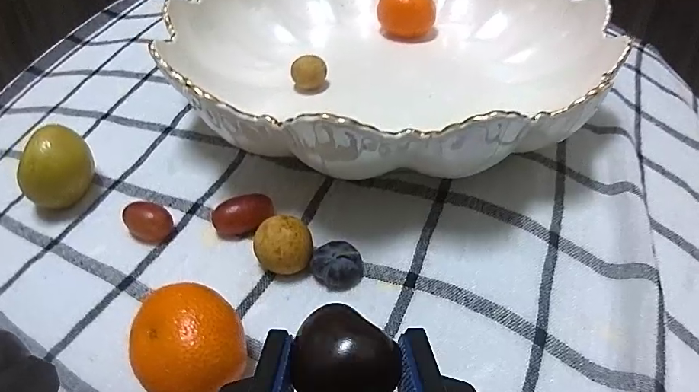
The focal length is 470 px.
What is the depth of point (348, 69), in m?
0.312
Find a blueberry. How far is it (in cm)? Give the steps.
Pixel: (337, 263)
Edges: (309, 266), (363, 266)
Size in pixels = 363 - 309 = 54 px
Actual size ≈ 2.3 cm
Depth = focal length × actual size / size in pixels = 470 × 2.3 / 54 = 20.0 cm
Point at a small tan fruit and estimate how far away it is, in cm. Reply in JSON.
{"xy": [309, 71], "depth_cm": 28.1}
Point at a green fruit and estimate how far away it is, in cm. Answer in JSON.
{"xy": [55, 166], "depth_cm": 21.8}
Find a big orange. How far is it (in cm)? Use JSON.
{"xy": [188, 345], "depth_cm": 14.5}
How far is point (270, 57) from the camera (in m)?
0.322
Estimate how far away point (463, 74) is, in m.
0.302
